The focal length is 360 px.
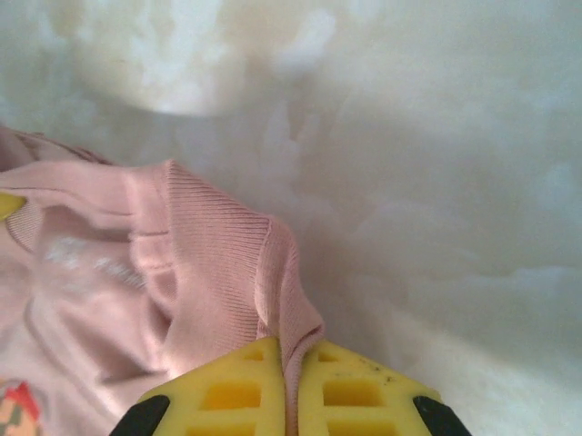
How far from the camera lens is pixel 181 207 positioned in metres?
0.121

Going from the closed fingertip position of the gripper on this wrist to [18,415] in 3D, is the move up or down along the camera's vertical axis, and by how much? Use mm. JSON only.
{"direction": "down", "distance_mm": 79}

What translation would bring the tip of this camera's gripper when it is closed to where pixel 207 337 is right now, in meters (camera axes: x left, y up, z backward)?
(0.029, -0.004, -0.028)

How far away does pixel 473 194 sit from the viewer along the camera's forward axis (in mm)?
95

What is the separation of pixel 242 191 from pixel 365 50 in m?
0.064

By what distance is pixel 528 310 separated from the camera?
9.0 centimetres

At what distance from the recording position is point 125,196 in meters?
0.148

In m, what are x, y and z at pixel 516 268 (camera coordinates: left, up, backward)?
(-0.057, -0.012, -0.091)

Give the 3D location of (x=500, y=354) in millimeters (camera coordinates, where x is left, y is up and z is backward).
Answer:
(-56, -35, -94)

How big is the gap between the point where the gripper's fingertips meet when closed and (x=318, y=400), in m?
0.031

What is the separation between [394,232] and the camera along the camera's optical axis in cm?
10.6

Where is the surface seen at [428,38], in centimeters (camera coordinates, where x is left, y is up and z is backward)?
(-3.8, 5.0, -9.7)

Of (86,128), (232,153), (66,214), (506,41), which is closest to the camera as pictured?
(506,41)

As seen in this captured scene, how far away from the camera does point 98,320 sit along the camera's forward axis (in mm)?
160

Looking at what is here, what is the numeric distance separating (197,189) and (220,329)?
47mm

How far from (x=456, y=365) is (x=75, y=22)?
231 millimetres

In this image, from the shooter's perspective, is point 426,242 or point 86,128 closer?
point 426,242

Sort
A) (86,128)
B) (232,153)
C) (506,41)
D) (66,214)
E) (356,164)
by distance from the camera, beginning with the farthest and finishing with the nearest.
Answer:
1. (86,128)
2. (66,214)
3. (232,153)
4. (356,164)
5. (506,41)

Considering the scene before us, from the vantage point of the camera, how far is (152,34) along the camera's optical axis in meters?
0.155

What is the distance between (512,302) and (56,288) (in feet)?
0.603

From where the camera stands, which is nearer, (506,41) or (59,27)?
(506,41)

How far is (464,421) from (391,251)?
0.052 meters

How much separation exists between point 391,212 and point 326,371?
53 mm

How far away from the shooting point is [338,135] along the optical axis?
0.113 m

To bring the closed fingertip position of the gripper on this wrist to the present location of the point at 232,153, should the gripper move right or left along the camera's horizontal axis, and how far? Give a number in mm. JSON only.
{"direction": "left", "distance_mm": 23}

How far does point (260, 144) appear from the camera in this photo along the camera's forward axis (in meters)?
0.129

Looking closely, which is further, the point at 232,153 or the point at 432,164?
the point at 232,153
